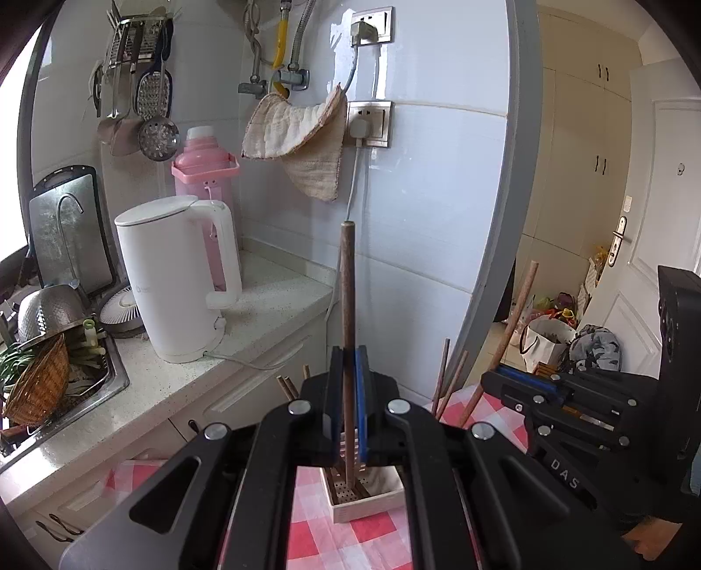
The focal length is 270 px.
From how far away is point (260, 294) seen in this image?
57.7 cm

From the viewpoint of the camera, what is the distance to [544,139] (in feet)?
4.527

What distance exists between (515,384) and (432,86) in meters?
0.427

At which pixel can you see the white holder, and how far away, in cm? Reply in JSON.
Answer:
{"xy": [363, 504], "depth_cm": 20.8}

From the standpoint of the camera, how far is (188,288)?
35.0 cm

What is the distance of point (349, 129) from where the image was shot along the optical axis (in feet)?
1.402

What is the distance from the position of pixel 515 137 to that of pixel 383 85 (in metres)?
0.295

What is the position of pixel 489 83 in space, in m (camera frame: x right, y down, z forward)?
(0.208, -0.305, 0.275)

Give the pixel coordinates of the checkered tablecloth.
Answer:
(350, 539)

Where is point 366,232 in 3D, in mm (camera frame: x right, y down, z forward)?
(32, -111, 523)

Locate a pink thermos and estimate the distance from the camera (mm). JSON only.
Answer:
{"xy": [207, 174], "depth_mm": 396}

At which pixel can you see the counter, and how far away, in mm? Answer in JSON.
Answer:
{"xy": [272, 302], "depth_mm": 555}

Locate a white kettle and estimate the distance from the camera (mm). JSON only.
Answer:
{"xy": [175, 275], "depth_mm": 328}

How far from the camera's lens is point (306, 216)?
600 mm

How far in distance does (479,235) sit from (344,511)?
423 millimetres

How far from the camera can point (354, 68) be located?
1.135 feet

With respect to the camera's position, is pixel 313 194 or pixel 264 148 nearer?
pixel 264 148

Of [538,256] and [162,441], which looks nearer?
[162,441]

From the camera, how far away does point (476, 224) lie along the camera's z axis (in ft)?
1.278

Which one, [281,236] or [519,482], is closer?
[519,482]

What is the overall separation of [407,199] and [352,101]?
0.215 metres

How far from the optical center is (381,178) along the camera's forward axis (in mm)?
456

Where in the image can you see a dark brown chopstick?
(348, 279)
